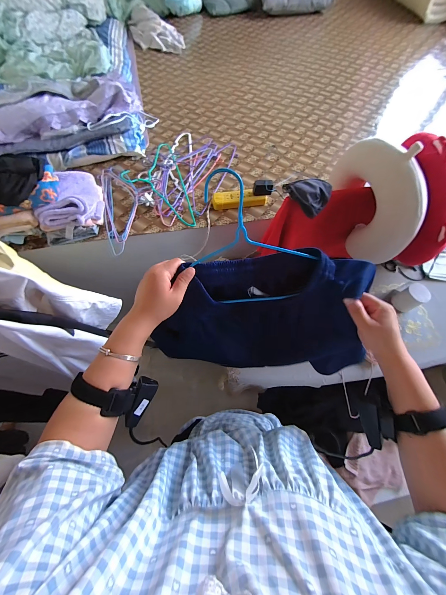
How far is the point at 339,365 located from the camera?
0.638 metres

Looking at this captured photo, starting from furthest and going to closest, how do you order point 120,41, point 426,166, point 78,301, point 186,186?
point 120,41 > point 186,186 > point 426,166 > point 78,301

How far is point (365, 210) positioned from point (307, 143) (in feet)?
2.163

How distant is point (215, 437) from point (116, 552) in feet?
0.643

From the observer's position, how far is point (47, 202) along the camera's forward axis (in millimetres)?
717

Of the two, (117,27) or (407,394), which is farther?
(117,27)

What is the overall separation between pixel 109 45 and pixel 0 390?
1834 mm

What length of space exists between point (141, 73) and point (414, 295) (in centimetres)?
183.4

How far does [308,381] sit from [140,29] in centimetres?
226.9

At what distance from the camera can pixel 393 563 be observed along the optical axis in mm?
206

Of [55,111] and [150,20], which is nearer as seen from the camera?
[55,111]

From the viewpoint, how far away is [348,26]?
1.637 meters

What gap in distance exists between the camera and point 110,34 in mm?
1407

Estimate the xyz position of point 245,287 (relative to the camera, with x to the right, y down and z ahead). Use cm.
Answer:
(4.2, -1.8, 43.3)

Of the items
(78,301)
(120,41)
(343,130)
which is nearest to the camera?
(78,301)

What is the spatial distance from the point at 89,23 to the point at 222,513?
231.9cm

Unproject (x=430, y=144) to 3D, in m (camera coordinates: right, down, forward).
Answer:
(0.482, -0.355, 0.542)

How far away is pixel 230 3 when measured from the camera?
1680 mm

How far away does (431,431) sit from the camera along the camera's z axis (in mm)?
299

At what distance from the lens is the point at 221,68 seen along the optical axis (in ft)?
4.514

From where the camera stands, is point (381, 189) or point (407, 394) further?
point (381, 189)

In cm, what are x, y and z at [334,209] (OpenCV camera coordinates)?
(30.5, -24.0, 63.8)

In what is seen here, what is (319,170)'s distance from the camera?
98.8 cm
